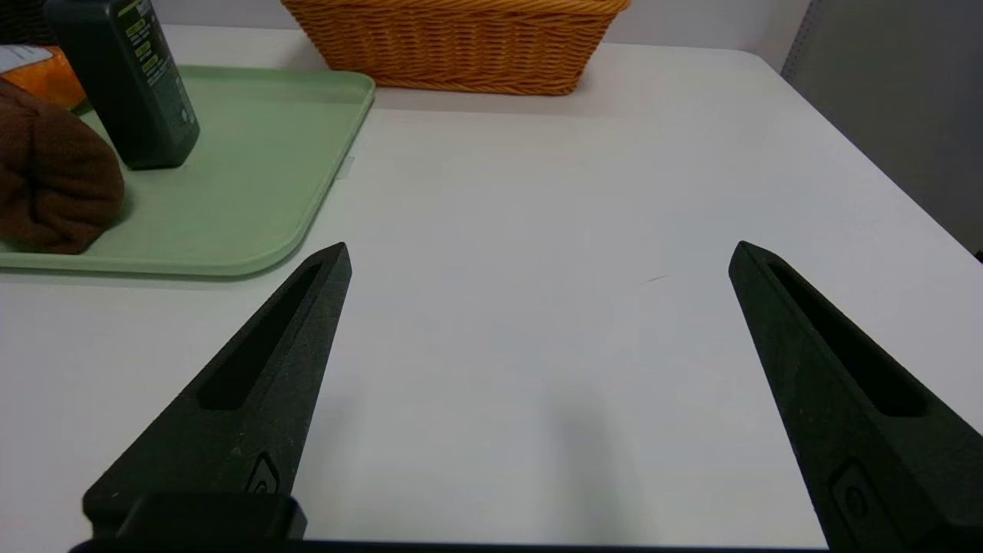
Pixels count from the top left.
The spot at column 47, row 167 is 49 millimetres above the table.
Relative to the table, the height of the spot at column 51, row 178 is 43 millimetres.
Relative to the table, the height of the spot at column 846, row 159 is 0 millimetres.
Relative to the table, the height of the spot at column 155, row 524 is 125 millimetres.
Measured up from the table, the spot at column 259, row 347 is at 115 millimetres.
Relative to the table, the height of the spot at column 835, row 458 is 111 millimetres.
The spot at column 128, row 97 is 52 millimetres above the table.
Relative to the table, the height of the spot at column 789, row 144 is 0 millimetres.
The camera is 183 millimetres above the table.
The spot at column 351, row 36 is 46 millimetres above the table.
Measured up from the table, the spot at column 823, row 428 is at 112 millimetres.
